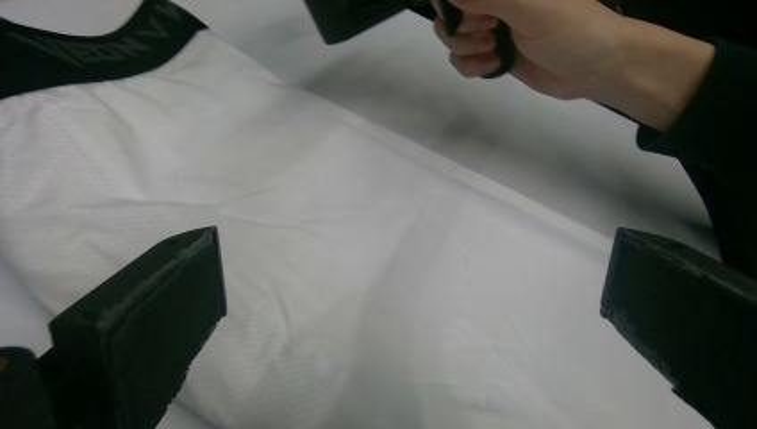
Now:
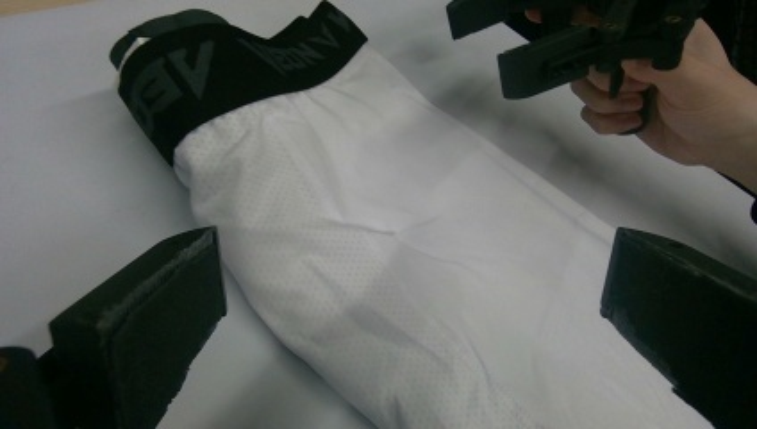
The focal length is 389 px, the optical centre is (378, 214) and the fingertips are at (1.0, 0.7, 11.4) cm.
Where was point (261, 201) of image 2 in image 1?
[31, 187]
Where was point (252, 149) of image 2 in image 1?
[16, 137]
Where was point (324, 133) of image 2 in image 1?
[134, 118]
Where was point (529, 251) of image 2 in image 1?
[386, 208]
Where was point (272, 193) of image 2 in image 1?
[47, 179]
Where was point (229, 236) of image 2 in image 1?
out of view
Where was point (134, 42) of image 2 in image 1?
out of view
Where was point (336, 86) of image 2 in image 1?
[164, 75]
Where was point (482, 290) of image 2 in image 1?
[319, 250]
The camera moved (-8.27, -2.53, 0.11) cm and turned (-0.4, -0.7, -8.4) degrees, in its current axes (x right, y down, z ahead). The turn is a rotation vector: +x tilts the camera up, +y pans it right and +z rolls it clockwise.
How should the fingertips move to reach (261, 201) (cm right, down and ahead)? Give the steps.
Same point in image 1: (31, 187)
Lens distortion: small
Without the rotation = (31, 187) rotated by (0.4, 0.7, 8.4) degrees = (47, 135)
Shift in x = 47 − 261 = -214 px
Pixels from centre = 47 − 378 = -331 px
Depth = (focal length × move right − pixels from centre × move ahead) ÷ shift = (389 × (-8.27) − (-331) × 0.11) ÷ (-214) = (-3217.03 − (-36.41)) ÷ (-214) = -3180.62 ÷ (-214) = 14.9 cm
Right of the camera = (x − centre x) × depth ÷ focal length = (261 − 378) × 14.9 ÷ 389 = -4.5 cm
Down from the camera = (y − centre y) × depth ÷ focal length = (201 − 214) × 14.9 ÷ 389 = -0.5 cm
From the fingertips = (right, down, depth) − fingertips = (-4.5, -0.5, 14.9) − (1.0, 0.7, 11.4) = (-5.5, -1.2, 3.5) cm
Would the fingertips close on that exact spot? no
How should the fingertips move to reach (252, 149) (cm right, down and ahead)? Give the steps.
Same point in image 1: (16, 137)
Lens distortion: small
Without the rotation = (16, 137) rotated by (0.4, 0.7, 8.4) degrees = (39, 84)
Shift in x = 39 − 252 = -213 px
Pixels from centre = 39 − 378 = -339 px
Depth = (focal length × move right − pixels from centre × move ahead) ÷ shift = (389 × (-8.27) − (-339) × 0.11) ÷ (-213) = (-3217.03 − (-37.29)) ÷ (-213) = -3179.74 ÷ (-213) = 14.9 cm
Right of the camera = (x − centre x) × depth ÷ focal length = (252 − 378) × 14.9 ÷ 389 = -4.8 cm
Down from the camera = (y − centre y) × depth ÷ focal length = (149 − 214) × 14.9 ÷ 389 = -2.5 cm
From the fingertips = (right, down, depth) − fingertips = (-4.8, -2.5, 14.9) − (1.0, 0.7, 11.4) = (-5.8, -3.2, 3.5) cm
Would the fingertips close on that exact spot? no
